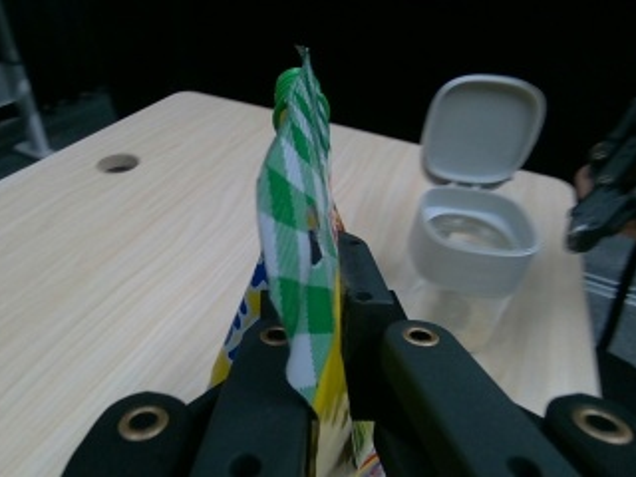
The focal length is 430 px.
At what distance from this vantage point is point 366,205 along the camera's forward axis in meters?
0.486

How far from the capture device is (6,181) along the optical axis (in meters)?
0.457

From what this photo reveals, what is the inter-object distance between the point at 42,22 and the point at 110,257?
213.4cm

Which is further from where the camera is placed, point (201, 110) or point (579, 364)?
point (201, 110)

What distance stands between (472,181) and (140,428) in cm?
31.8

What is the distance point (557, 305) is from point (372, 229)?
178 mm

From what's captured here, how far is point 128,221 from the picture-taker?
42.3cm

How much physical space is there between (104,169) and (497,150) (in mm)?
423

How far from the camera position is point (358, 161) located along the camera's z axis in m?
0.565

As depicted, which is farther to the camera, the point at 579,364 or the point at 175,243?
the point at 175,243

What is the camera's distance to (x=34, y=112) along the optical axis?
166.1 centimetres

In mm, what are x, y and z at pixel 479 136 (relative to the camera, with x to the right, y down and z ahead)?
(116, -74, 320)

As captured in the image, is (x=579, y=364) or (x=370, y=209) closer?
(x=579, y=364)

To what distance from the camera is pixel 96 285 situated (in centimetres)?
35.2

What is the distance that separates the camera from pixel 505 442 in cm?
5.1

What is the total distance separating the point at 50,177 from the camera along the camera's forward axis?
18.57 inches

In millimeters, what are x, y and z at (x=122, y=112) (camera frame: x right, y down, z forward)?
(-748, -483, 1581)

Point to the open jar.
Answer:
(472, 239)
